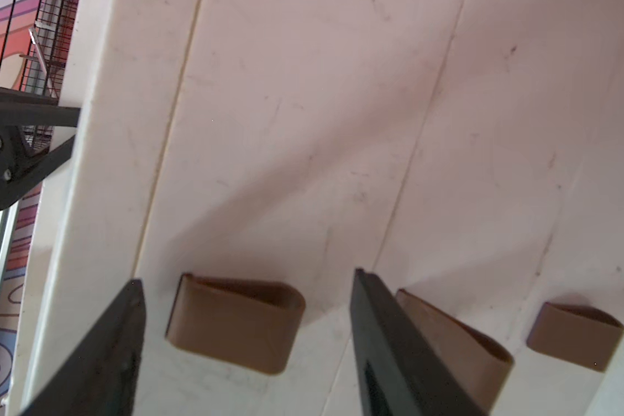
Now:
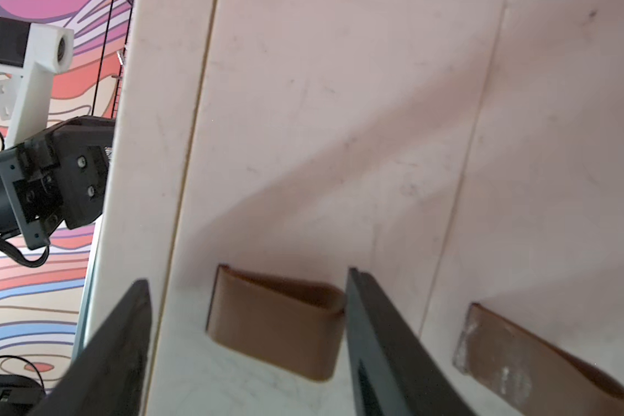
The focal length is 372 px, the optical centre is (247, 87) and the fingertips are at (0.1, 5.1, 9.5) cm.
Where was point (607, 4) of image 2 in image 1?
[525, 41]
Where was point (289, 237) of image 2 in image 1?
[251, 243]
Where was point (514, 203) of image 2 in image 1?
[434, 200]
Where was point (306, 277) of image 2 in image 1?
[264, 279]
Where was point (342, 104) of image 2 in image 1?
[309, 120]
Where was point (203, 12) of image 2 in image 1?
[184, 24]
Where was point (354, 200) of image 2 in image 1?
[312, 208]
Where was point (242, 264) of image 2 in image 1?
[206, 271]
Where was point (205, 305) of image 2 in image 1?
[166, 313]
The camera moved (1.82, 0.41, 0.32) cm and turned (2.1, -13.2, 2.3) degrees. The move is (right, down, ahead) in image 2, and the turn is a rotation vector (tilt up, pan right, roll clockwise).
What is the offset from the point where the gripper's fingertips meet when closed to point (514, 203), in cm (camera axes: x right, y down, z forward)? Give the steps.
Match in image 1: (434, 200)
Lens distortion: small
With the camera's turn undone = (434, 200) rotated by (-2.1, 13.2, -2.3) degrees = (567, 225)
Parallax in x = 567 − 514 = 53 px
Pixels from centre = 567 − 247 = 320 px
Depth = (focal length × move right − pixels from centre × move ahead) / parallax = (372 × 1.82 − 320 × 0.32) / 53 = (677.04 − 102.4) / 53 = 574.64 / 53 = 10.8 cm
Right of the camera ≈ 7.8 cm
Down from the camera ≈ 3.1 cm
Offset = (right, down, depth) − fingertips = (7.8, 3.1, 10.8) − (0.1, 5.1, 9.5) = (7.7, -2.0, 1.3) cm
Between the fingers? no
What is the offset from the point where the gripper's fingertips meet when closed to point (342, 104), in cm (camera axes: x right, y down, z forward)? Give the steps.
Match in image 1: (309, 120)
Lens distortion: small
With the camera's turn undone = (309, 120) rotated by (-2.1, 13.2, -2.3) degrees = (404, 132)
Parallax in x = 404 − 342 = 62 px
Pixels from centre = 404 − 247 = 157 px
Depth = (focal length × move right − pixels from centre × move ahead) / parallax = (372 × 1.82 − 157 × 0.32) / 62 = (677.04 − 50.24) / 62 = 626.8 / 62 = 10.1 cm
Right of the camera = (x − centre x) × depth / focal length = (342 − 247) × 10.1 / 372 = 2.6 cm
Down from the camera = (y − centre y) × depth / focal length = (104 − 87) × 10.1 / 372 = 0.5 cm
Offset = (right, down, depth) − fingertips = (2.6, 0.5, 10.1) − (0.1, 5.1, 9.5) = (2.5, -4.6, 0.6) cm
Between the fingers? no
